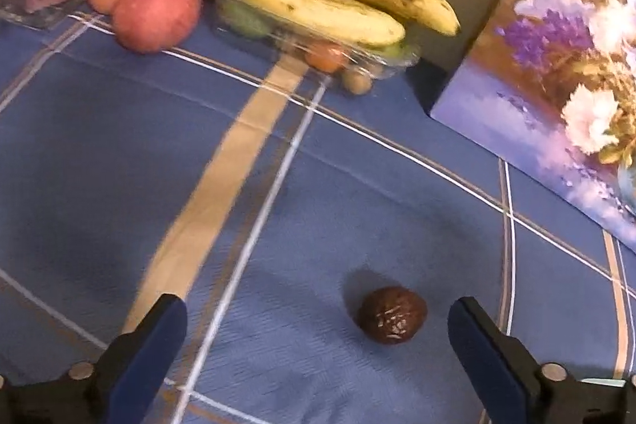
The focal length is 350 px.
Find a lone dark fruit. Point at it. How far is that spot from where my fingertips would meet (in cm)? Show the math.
Where the fingertips would meet: pixel (314, 289), depth ≈ 13.1 cm
Lone dark fruit: pixel (391, 315), depth ≈ 18.5 cm
Forward = object depth - fingertip depth = 18.5 - 13.1 = 5.4 cm
Right of the fingertips ≈ 4.3 cm
Down from the fingertips ≈ 3.1 cm
Total distance = √(forward² + right² + down²) = √(5.4² + 4.3² + 3.1²) = 7.6 cm
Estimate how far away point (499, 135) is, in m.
0.312
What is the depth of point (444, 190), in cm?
27.6
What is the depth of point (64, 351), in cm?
14.0
